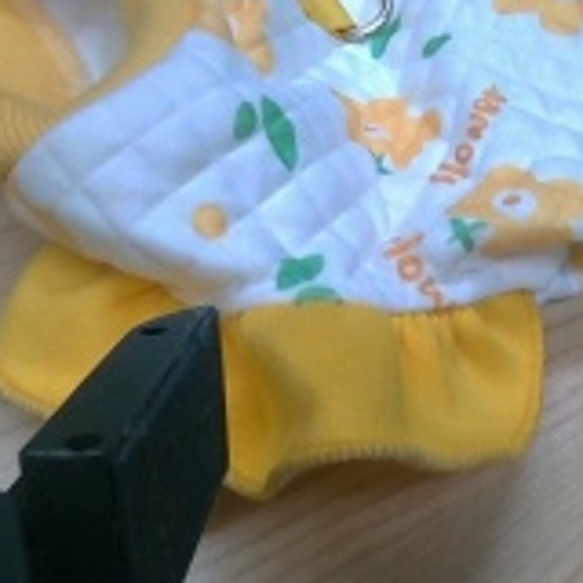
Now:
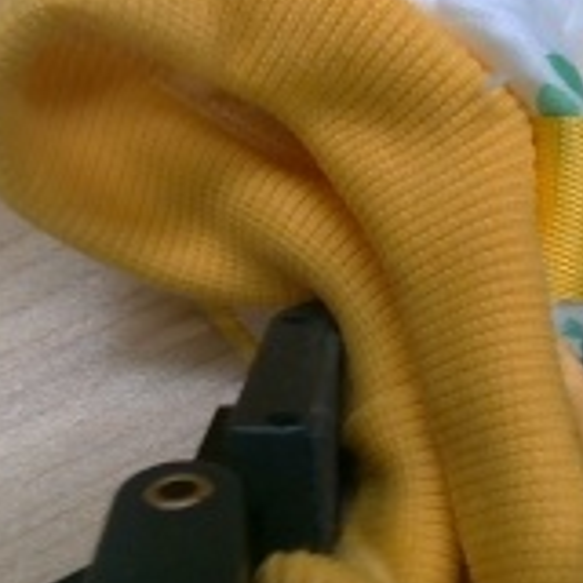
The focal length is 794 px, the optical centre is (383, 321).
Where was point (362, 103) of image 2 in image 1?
out of view
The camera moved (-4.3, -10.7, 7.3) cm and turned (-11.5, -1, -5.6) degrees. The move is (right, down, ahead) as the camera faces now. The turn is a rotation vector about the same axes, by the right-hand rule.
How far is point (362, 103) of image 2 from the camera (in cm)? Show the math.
In image 1: out of view, so can't triangulate
Estimated depth ≈ 7.1 cm
